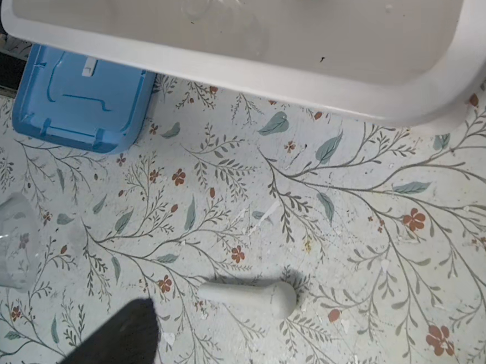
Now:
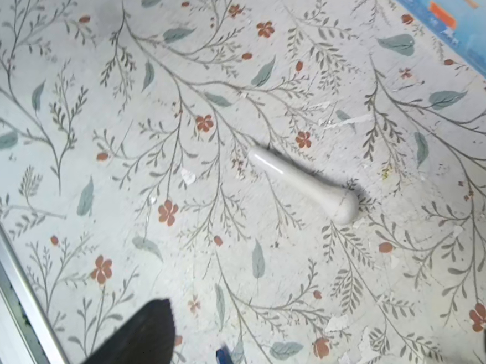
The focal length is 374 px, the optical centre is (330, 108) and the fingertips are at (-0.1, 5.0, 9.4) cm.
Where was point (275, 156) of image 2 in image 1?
[219, 283]
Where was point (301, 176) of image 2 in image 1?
[244, 289]
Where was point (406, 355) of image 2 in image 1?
out of view
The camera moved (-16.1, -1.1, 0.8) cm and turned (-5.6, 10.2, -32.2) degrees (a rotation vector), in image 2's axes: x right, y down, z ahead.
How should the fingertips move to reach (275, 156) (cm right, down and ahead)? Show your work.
Match in image 1: (219, 283)
Lens distortion: small
With the camera's turn undone = (219, 283) rotated by (5.6, -10.2, 32.2) degrees = (76, 147)
Shift in x = 76 - 275 = -199 px
Pixels from centre = 76 - 330 = -254 px
Depth = (focal length * move right - pixels from centre * move ahead) / shift = (374 * (-16.1) - (-254) * 0.8) / (-199) = (-6021.4 - (-203.2)) / (-199) = -5818.2 / (-199) = 29.2 cm
Right of the camera = (x - centre x) * depth / focal length = (275 - 330) * 29.2 / 374 = -4.3 cm
Down from the camera = (y - centre y) * depth / focal length = (156 - 108) * 29.2 / 374 = 3.7 cm
From the fingertips = (right, down, depth) - fingertips = (-4.3, 3.7, 29.2) - (-0.1, 5.0, 9.4) = (-4.2, -1.3, 19.8) cm
Between the fingers? no
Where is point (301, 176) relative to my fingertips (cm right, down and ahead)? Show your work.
Match in image 1: (244, 289)
Lens distortion: small
With the camera's turn undone = (244, 289) rotated by (5.6, -10.2, 32.2) degrees = (98, 166)
Shift in x = 98 - 301 = -203 px
Pixels from centre = 98 - 330 = -232 px
Depth = (focal length * move right - pixels from centre * move ahead) / shift = (374 * (-16.1) - (-232) * 0.8) / (-203) = (-6021.4 - (-185.6)) / (-203) = -5835.8 / (-203) = 28.7 cm
Right of the camera: about -2.2 cm
Down from the camera: about 4.9 cm
From the fingertips = (right, down, depth) - fingertips = (-2.2, 4.9, 28.7) - (-0.1, 5.0, 9.4) = (-2.1, -0.1, 19.3) cm
Between the fingers? no
